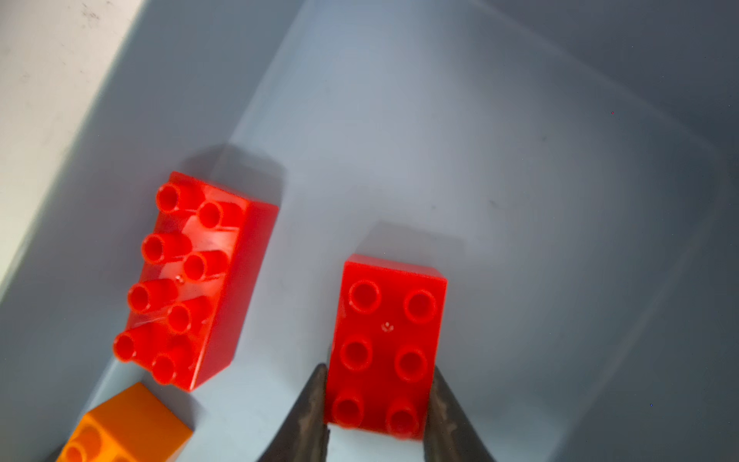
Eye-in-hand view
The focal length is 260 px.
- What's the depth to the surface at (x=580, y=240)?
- About 95 mm
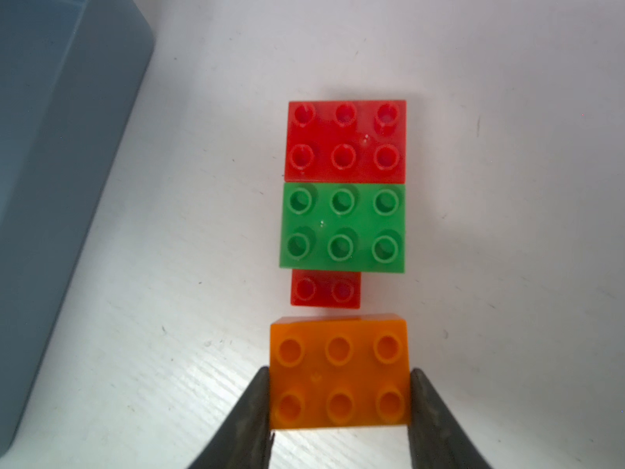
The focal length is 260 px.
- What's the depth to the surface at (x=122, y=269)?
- About 154 mm
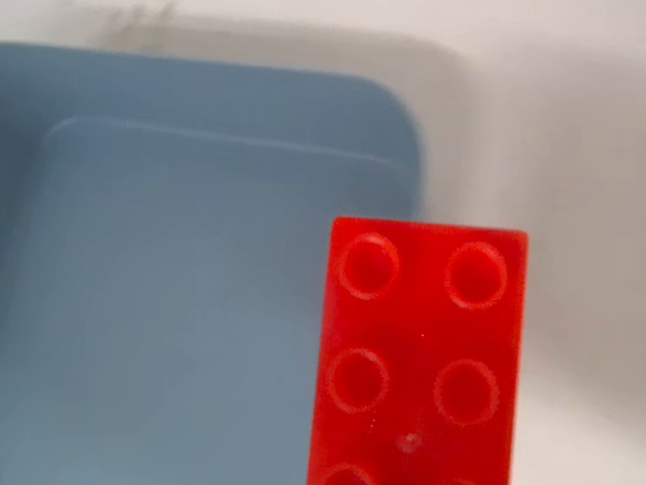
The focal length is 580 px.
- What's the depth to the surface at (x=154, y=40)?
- About 256 mm
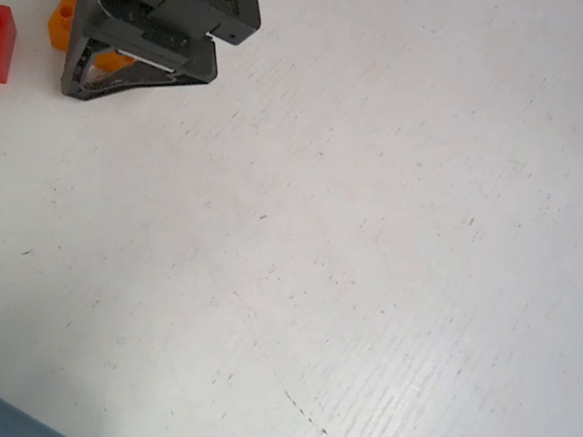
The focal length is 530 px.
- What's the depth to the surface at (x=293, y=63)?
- About 314 mm
